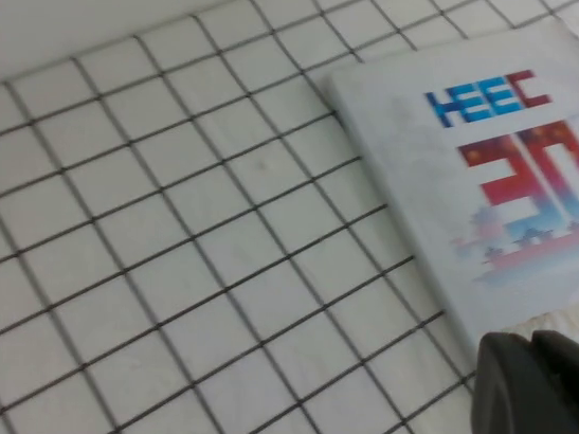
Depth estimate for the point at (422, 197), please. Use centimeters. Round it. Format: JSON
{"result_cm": 50}
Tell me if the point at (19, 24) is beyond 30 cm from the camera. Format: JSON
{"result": true}
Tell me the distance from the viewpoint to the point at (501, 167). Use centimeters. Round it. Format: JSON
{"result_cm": 52}
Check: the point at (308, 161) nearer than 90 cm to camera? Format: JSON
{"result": true}
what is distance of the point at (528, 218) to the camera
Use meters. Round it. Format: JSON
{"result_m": 0.50}
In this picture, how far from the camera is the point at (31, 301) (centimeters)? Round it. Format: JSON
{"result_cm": 40}
